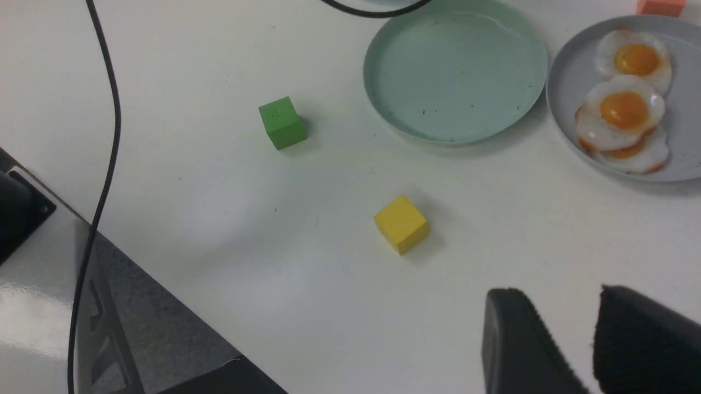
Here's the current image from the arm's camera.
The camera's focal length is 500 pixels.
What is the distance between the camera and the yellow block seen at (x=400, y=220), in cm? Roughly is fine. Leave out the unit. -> 44
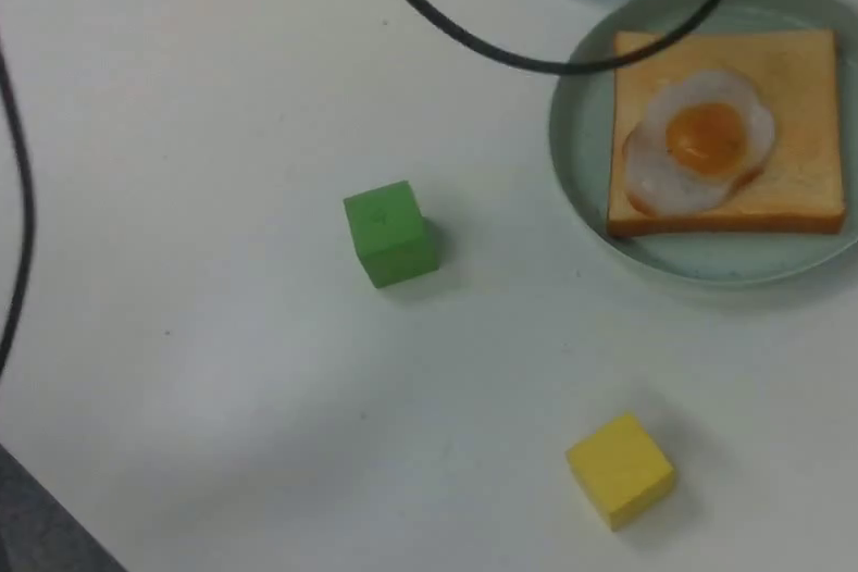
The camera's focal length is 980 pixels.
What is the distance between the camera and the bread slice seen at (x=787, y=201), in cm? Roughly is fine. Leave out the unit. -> 48
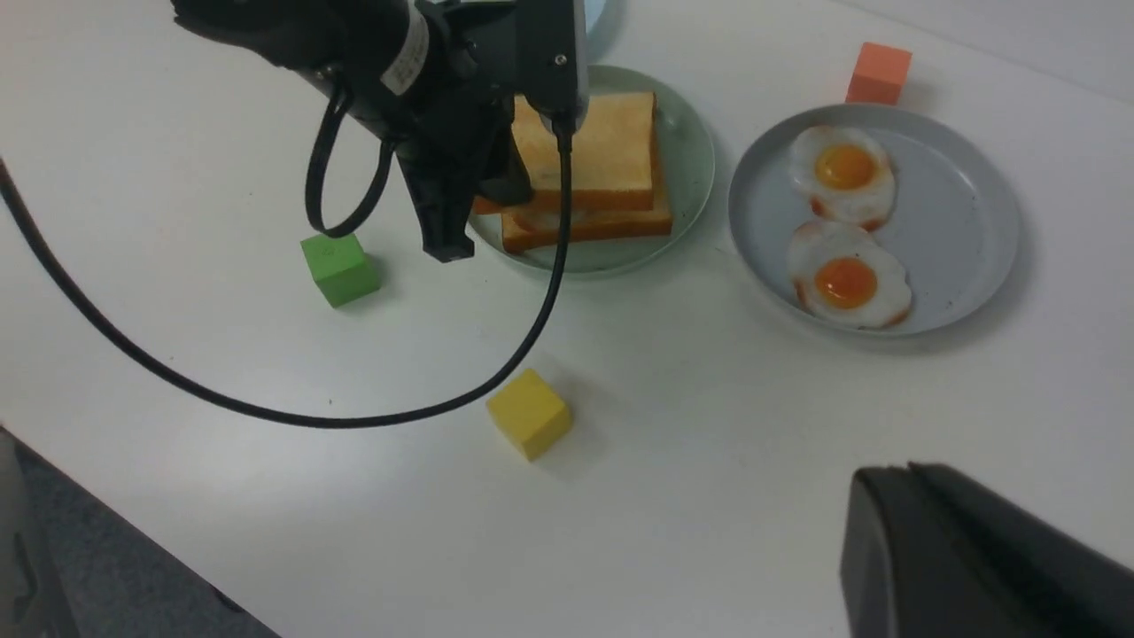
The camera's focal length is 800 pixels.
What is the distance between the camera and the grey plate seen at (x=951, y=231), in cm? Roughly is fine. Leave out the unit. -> 54
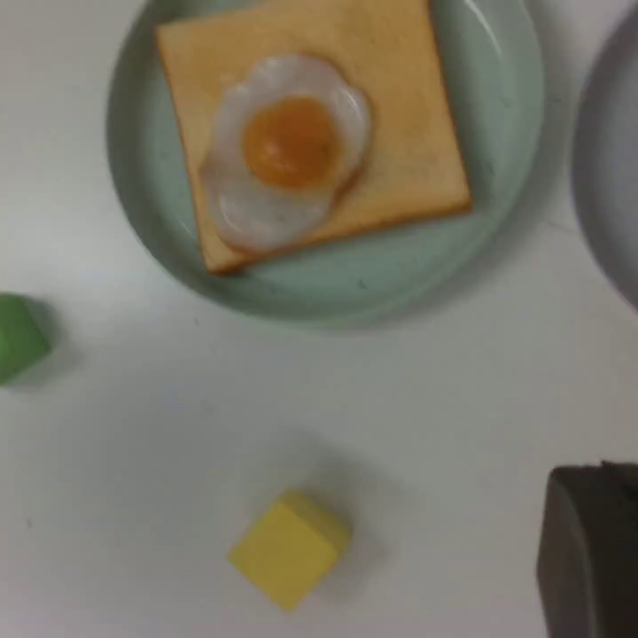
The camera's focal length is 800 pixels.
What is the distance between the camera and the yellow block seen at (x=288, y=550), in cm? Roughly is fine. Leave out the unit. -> 33
